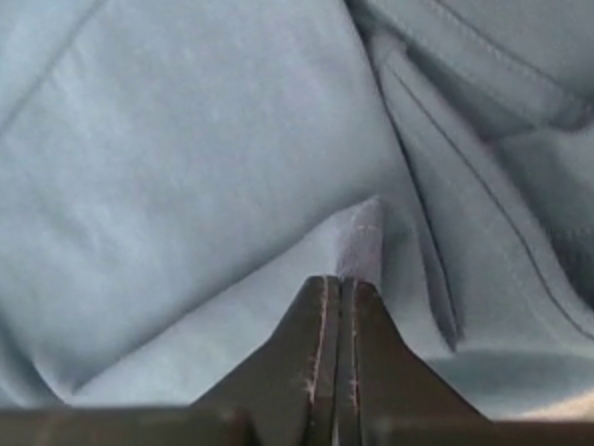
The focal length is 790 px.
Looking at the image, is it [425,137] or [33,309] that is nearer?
[425,137]

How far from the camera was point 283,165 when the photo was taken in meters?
0.202

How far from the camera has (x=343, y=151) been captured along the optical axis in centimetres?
18.8

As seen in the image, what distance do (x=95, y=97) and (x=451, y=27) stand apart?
0.370ft

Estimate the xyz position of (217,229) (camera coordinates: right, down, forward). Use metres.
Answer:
(-0.022, 0.002, 0.223)

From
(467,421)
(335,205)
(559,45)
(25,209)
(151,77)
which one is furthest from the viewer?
(25,209)

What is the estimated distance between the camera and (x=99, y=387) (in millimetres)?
248

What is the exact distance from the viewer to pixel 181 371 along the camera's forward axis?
22.5 centimetres

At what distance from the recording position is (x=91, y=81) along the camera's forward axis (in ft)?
0.767

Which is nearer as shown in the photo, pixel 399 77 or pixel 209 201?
pixel 399 77

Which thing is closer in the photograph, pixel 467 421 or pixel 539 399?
pixel 467 421

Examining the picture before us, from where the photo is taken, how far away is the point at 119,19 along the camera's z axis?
222 mm

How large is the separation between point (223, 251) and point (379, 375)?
0.432ft

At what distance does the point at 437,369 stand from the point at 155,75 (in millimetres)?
111

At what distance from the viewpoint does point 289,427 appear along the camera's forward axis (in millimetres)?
79

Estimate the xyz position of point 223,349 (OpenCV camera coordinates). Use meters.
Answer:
(-0.020, 0.034, 0.214)

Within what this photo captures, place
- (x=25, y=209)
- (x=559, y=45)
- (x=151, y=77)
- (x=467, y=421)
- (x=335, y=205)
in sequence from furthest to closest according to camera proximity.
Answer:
(x=25, y=209), (x=151, y=77), (x=335, y=205), (x=559, y=45), (x=467, y=421)

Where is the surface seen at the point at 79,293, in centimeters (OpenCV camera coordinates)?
(-6.9, 2.2, 25.6)

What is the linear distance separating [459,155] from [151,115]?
9.6cm

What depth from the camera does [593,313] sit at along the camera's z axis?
0.497ft

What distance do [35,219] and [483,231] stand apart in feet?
0.505

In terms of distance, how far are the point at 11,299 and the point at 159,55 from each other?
0.106 metres

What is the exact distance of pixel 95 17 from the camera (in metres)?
0.226
